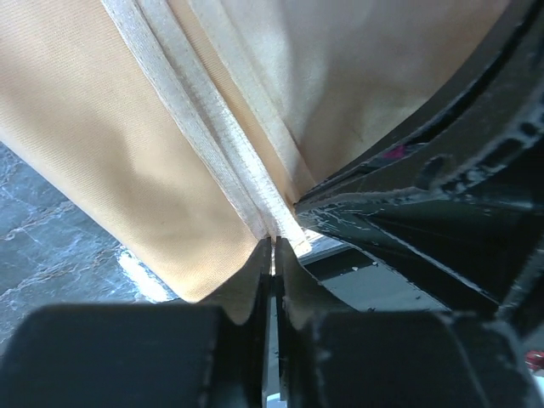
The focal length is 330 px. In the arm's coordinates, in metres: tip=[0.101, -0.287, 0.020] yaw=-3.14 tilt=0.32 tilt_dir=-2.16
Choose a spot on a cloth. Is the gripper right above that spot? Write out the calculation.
Cloth: pixel (184, 119)
Going straight down, the gripper lands at: (270, 238)
Offset right in the picture ≈ -0.030 m
Offset up in the picture ≈ 0.058 m
Picture right, in the arm's axes = (cos(yaw), sin(yaw)) = (cos(-3.14), sin(-3.14)) = (-1.000, -0.002)
Picture up, in the arm's axes = (-sin(yaw), cos(yaw)) = (0.002, -1.000)
Move = offset right * picture right + offset up * picture up = -0.030 * (-1.000, -0.002) + 0.058 * (0.002, -1.000) = (0.030, -0.058) m
New position = tip + move = (0.101, -0.287) + (0.030, -0.058) = (0.131, -0.345) m
Length of the move = sqrt(0.030^2 + (-0.058)^2) = 0.065 m
Lined up (within 0.02 m)? 0.065 >= 0.02, so no
